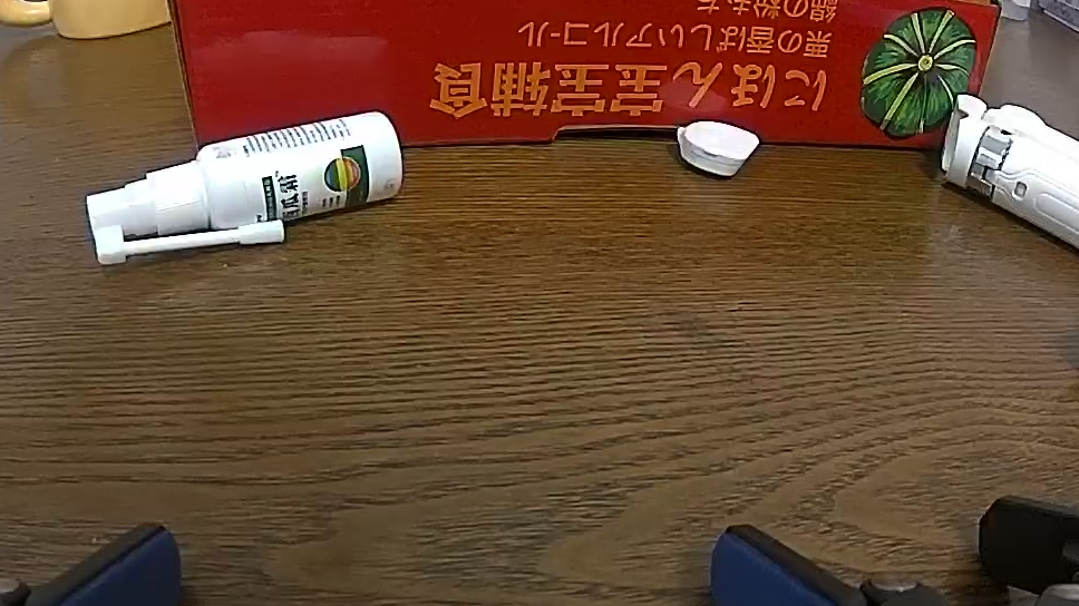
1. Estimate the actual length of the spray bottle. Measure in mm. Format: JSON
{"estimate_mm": 98}
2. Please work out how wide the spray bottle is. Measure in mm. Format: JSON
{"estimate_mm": 33}
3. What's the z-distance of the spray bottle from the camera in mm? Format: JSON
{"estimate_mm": 238}
